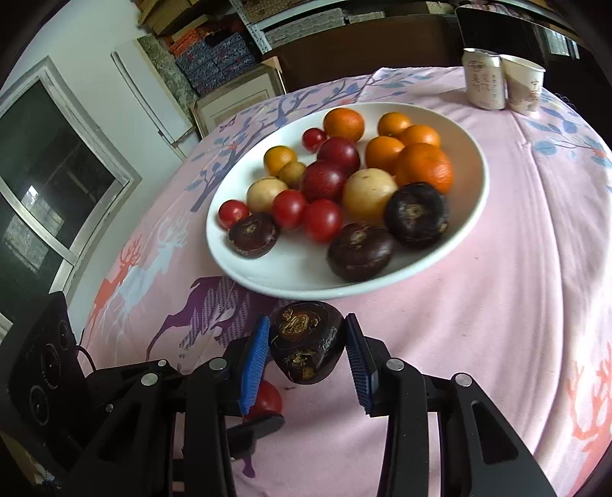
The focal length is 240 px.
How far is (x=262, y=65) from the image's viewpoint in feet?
2.786

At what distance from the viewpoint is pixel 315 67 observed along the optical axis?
2.727 ft

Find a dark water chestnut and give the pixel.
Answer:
(306, 346)

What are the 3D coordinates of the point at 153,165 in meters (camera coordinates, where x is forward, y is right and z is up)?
(1.079, -0.900, 0.557)

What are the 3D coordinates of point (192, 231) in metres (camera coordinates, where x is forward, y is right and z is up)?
(0.286, -0.153, 0.039)

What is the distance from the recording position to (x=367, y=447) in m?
0.097

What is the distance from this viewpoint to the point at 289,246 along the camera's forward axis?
7.45 inches

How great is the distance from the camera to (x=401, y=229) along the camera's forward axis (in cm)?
13.1

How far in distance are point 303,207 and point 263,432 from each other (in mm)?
152

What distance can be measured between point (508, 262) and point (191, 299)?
10.87 inches

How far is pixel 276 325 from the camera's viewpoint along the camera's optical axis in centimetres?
11.8

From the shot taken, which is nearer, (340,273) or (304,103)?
(340,273)

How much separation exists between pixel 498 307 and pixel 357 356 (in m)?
0.098

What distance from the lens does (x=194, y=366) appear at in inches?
6.73

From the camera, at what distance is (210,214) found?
214 millimetres

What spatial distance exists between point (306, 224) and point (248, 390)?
11.9 centimetres

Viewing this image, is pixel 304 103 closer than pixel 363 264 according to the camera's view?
No

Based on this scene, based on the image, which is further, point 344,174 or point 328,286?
point 344,174
